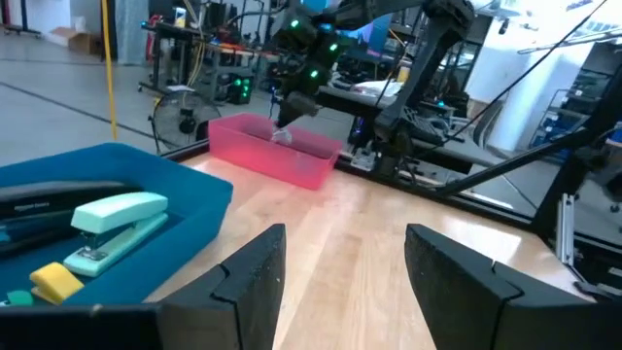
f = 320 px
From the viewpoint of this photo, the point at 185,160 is 0.58 meters away.
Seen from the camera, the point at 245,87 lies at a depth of 5.02 meters.
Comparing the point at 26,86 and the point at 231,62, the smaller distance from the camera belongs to the point at 26,86.
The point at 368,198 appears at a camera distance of 0.63 meters.
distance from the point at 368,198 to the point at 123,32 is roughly 5.47 meters
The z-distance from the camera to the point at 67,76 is 4.13 meters.
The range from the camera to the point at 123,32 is 4.66 meters.
